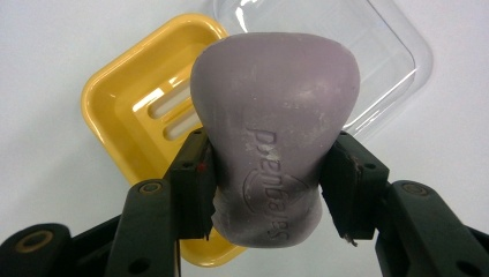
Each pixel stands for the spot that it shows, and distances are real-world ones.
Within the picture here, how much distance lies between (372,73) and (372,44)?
0.065ft

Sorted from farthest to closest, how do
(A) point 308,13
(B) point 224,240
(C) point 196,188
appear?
(A) point 308,13
(B) point 224,240
(C) point 196,188

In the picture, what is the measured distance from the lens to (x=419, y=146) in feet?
0.57

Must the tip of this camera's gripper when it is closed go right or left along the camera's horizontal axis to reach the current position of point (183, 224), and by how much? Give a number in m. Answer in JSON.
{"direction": "left", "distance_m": 0.028}

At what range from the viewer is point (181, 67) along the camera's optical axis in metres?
0.16

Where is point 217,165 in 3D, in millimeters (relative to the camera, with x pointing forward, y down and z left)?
(88, 9, 10)

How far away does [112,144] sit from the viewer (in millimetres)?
138

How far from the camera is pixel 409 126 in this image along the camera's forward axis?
0.570 feet

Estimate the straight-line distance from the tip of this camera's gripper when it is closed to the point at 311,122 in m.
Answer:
0.05

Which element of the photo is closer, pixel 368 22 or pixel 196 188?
pixel 196 188

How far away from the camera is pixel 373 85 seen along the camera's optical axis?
0.564 feet

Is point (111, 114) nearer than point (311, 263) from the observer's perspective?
Yes

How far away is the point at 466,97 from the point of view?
0.17m

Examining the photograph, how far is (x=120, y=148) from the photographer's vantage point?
14.1 cm

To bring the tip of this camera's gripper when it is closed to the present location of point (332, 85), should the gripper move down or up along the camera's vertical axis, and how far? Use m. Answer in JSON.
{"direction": "up", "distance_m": 0.022}

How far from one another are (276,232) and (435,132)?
6.01 inches

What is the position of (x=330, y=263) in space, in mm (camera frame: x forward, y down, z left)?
(177, 89, -61)

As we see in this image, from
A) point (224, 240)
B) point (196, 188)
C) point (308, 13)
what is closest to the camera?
point (196, 188)

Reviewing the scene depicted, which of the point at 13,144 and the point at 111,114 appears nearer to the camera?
the point at 111,114

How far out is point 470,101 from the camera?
0.17 metres

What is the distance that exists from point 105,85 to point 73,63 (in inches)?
2.23

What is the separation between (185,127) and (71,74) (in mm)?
89

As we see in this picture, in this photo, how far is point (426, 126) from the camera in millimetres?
174

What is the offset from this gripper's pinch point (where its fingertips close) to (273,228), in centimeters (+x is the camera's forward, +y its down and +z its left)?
(-2.4, 2.5, -0.1)

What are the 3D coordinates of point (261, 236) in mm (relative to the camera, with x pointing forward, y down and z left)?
(92, 36, -6)

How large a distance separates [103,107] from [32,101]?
0.07 m

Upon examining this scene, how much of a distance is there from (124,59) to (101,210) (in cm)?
10.7
